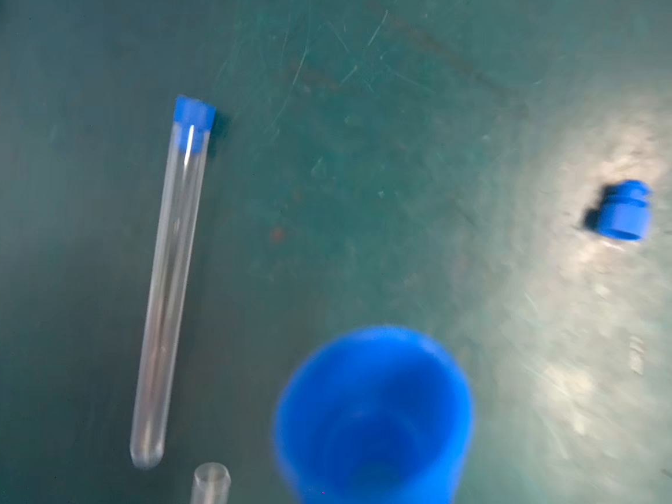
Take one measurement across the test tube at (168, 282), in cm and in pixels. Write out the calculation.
Real span: about 16.6 cm
Endpoints: (140, 468), (196, 100)
Apparent span = sqrt((196 - 140)^2 + (468 - 100)^2) = 372 px
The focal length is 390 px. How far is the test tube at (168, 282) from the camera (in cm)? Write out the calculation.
Depth = focal length * real span / apparent span = 390 * 16.6 / 372 = 17.4 cm
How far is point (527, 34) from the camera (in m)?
0.155
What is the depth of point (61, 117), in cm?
18.1
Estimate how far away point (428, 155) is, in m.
0.163
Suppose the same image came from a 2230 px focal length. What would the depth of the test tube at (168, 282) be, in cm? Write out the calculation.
Depth = focal length * real span / apparent span = 2230 * 16.6 / 372 = 99.5 cm
